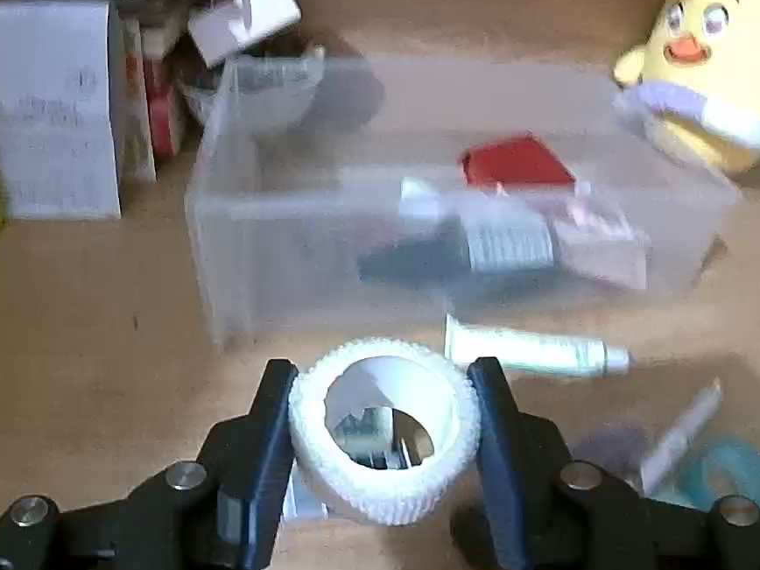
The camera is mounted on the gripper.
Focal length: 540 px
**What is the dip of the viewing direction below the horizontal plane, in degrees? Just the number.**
41

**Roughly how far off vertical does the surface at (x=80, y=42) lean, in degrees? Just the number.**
3

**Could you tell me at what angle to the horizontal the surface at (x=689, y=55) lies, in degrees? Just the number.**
67

